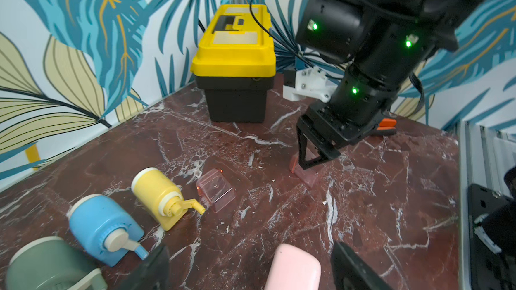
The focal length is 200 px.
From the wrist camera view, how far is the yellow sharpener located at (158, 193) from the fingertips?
22.8 cm.
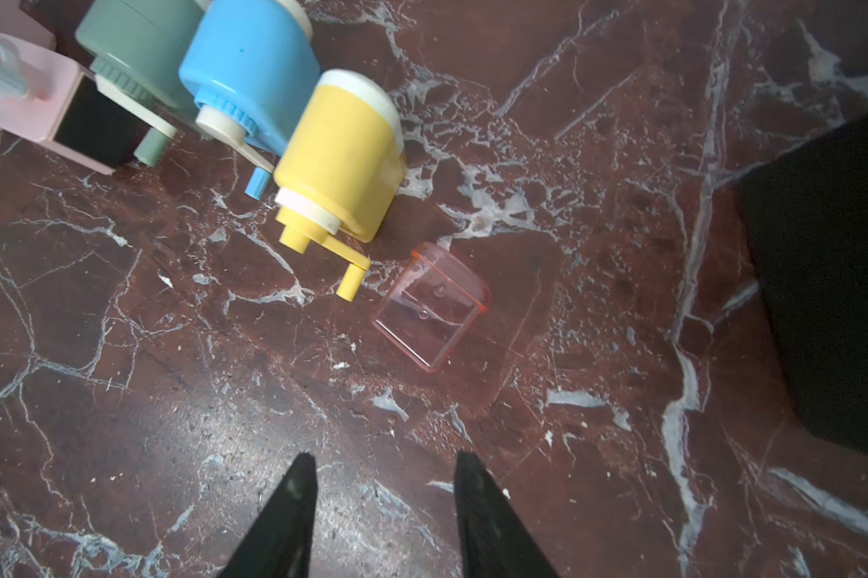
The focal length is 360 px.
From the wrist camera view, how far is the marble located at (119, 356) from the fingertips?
25.5 cm.
